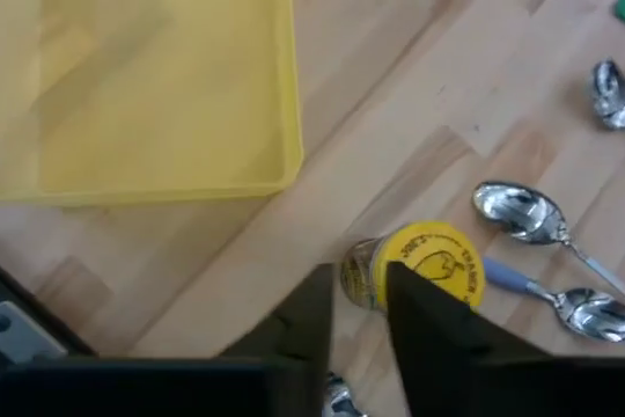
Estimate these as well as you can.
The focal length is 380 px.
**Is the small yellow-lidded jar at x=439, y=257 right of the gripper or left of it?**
It's right for the small yellow-lidded jar at x=439, y=257.

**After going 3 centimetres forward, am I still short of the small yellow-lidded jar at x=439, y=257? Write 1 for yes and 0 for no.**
1

